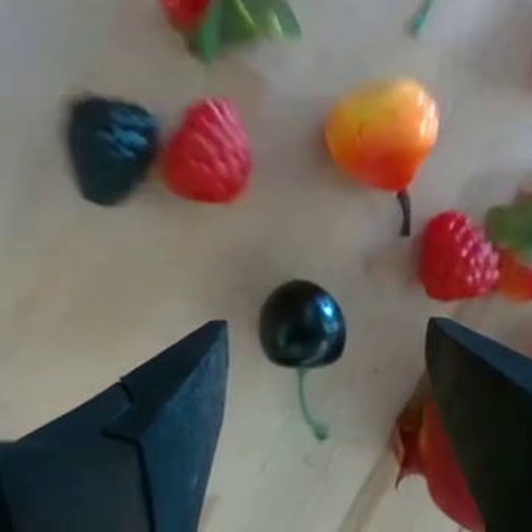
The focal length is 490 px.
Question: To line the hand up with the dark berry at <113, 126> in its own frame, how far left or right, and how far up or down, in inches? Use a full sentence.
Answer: The gripper should go 2.1 inches to the left and 1.8 inches up.

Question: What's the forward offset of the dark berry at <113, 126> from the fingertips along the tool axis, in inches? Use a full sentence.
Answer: The approach depth from the fingertips to the dark berry at <113, 126> is about 0.9 inches.

